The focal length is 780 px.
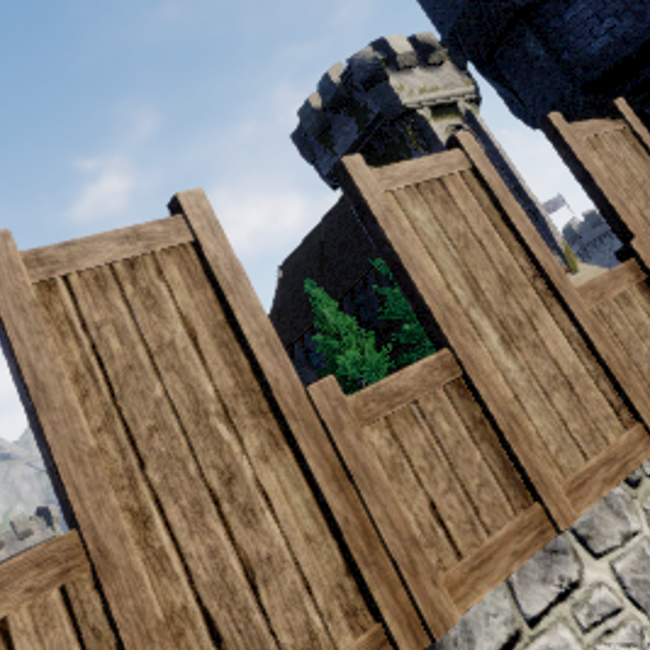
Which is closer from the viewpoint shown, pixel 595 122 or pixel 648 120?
pixel 595 122

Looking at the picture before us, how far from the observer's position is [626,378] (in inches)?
185

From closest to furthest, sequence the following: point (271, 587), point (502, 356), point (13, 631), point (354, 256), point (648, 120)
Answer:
point (13, 631)
point (271, 587)
point (502, 356)
point (648, 120)
point (354, 256)

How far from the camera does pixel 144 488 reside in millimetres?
3178

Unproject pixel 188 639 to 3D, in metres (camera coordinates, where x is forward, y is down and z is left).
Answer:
(3.05, 1.06, 0.47)

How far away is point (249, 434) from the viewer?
347 centimetres

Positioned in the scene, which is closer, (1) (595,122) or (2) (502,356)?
(2) (502,356)

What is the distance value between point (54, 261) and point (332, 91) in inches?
1397

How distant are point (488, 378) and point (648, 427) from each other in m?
1.11

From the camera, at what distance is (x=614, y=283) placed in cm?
509

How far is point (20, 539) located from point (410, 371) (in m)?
80.1

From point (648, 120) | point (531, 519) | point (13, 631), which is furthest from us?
point (648, 120)

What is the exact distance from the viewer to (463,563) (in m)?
3.69

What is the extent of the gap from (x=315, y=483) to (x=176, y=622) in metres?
0.75

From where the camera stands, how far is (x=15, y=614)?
2827mm

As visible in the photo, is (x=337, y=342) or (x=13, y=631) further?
(x=337, y=342)

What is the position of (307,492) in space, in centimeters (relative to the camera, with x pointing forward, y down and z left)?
(349, 66, 6)

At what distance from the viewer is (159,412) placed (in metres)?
3.32

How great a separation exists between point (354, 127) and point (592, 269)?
13313mm

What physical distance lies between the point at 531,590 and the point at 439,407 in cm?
88

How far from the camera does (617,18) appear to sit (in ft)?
31.5

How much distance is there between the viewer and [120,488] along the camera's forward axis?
314cm

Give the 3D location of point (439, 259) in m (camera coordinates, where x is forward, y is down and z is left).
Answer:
(4.46, -0.40, -0.66)
